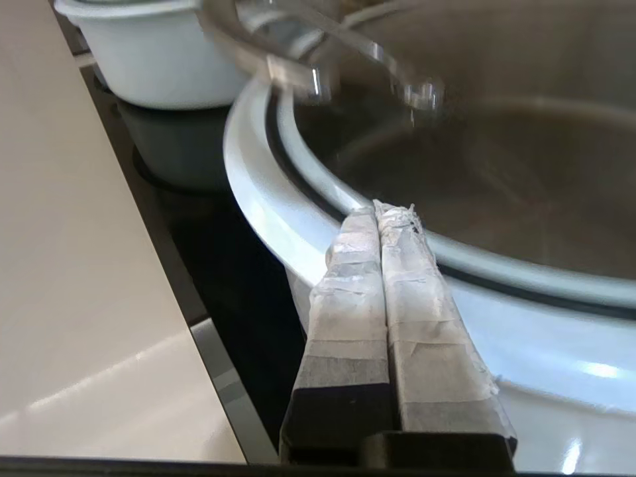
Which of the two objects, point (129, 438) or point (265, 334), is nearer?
point (129, 438)

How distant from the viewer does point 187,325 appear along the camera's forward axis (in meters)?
0.274

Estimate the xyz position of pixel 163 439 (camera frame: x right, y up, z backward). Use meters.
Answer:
(-0.080, -0.104, -0.222)

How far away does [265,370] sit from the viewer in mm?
242

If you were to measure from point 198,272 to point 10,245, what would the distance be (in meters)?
0.194

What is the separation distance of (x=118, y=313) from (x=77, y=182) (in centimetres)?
20.3

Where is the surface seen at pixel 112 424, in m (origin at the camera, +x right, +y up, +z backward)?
(-0.111, -0.101, -0.233)

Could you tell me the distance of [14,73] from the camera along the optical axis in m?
0.722

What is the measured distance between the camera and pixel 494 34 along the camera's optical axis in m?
0.304

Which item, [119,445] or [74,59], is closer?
[119,445]

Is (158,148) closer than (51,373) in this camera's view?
No

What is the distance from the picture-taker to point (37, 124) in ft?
1.827

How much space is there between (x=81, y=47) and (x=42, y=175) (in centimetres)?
43.4

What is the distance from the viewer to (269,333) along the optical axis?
0.855 feet

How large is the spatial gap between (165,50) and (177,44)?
18mm

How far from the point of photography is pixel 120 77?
511 millimetres

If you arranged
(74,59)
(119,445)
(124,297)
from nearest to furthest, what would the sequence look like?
(119,445)
(124,297)
(74,59)

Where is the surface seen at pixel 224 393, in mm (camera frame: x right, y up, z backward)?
(-51, -85, -234)

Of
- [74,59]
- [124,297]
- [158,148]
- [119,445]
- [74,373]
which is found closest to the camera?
[119,445]

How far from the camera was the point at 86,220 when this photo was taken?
1.246 ft

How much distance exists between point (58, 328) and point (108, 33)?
12.98 inches

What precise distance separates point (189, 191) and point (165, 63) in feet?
0.575

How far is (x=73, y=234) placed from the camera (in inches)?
14.55
